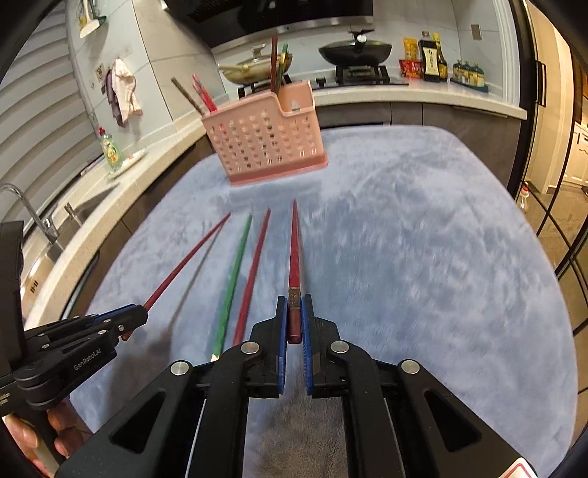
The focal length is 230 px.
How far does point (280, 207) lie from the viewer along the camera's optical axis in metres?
0.314

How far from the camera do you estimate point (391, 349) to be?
0.152 m

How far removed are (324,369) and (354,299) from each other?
13.0cm

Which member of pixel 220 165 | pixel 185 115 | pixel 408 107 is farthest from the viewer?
pixel 185 115

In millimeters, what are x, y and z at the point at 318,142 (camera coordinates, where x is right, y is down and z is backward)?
(37, -169, -341)

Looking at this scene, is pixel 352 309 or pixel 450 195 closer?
pixel 352 309

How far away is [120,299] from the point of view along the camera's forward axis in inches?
10.60

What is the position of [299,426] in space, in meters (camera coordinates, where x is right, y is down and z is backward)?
(0.003, 0.130, -0.128)

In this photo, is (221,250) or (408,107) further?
(408,107)

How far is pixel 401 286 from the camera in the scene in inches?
7.31

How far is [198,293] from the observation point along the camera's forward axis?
242 mm

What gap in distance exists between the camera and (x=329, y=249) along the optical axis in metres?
0.238

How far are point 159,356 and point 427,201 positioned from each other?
1.193ft

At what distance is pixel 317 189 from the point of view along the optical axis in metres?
0.322

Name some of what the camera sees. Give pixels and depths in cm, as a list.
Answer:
- holder [266,142]: 33.5 cm

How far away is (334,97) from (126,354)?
0.816 metres

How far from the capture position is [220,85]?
1044 mm

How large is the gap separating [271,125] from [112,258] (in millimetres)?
444
